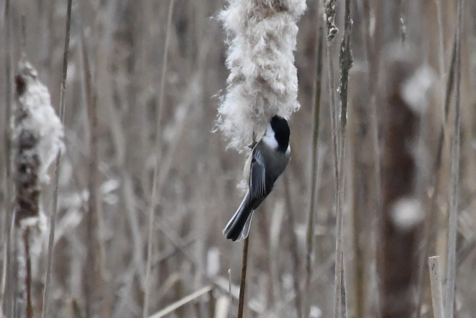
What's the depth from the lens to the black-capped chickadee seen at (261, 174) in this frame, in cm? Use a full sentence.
The camera's distance to the black-capped chickadee seen at (261, 174) comes out to 85.1 cm.
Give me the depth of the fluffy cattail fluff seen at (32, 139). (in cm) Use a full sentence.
The fluffy cattail fluff seen at (32, 139) appears at a camera distance of 70.6 cm.
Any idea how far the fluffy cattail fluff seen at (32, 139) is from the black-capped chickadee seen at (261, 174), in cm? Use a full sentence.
The fluffy cattail fluff seen at (32, 139) and the black-capped chickadee seen at (261, 174) are 24.7 cm apart.
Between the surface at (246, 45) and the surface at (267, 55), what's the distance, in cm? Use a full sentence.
In the real scene, the surface at (246, 45) and the surface at (267, 55) are separated by 2.0 cm, point to point.
